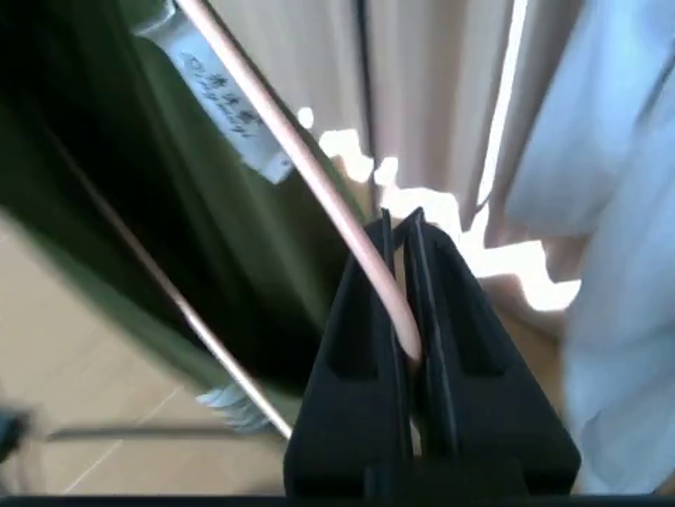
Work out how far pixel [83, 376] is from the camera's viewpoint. 114.3 cm
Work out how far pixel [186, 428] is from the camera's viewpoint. 103.9 cm
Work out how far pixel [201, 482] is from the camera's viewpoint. 97.6 cm
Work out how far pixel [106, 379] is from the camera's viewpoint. 112.9 cm
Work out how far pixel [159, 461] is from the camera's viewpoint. 101.3 cm
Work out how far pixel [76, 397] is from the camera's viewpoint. 111.8 cm
